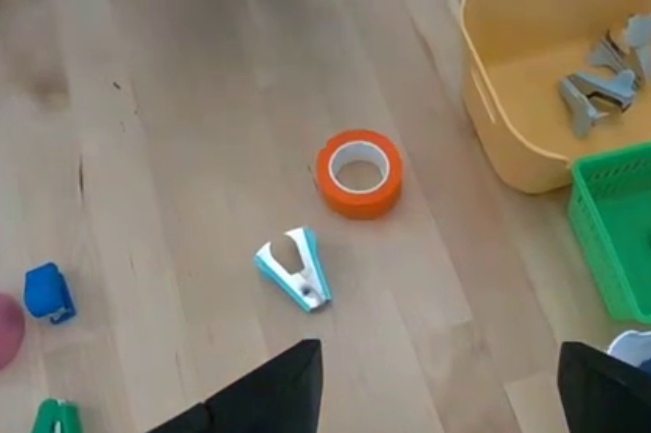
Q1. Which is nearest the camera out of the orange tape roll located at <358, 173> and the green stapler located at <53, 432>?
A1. the green stapler

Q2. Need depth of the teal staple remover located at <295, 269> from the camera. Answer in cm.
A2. 35.7 cm

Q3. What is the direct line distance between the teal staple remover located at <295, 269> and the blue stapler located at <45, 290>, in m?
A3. 0.162 m

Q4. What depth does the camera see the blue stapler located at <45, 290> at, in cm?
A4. 32.8 cm

